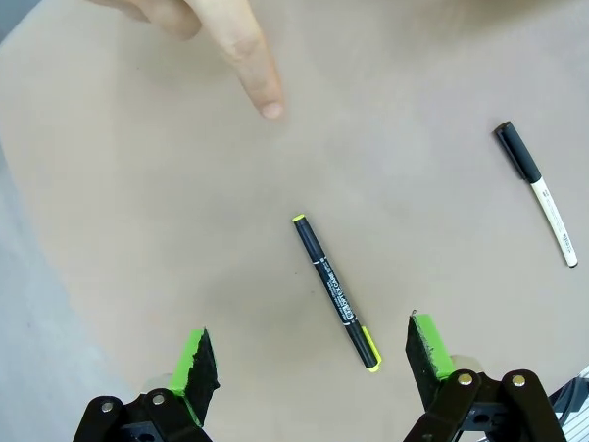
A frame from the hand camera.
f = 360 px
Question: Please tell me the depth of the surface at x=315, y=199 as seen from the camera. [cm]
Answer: 25.1 centimetres.

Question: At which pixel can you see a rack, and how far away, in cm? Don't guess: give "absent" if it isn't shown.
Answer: absent

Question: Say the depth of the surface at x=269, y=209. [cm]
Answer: 25.4 centimetres.

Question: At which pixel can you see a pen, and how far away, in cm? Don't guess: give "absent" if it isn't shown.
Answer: x=336, y=293, 24.9 centimetres

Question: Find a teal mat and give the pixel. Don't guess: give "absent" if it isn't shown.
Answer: absent

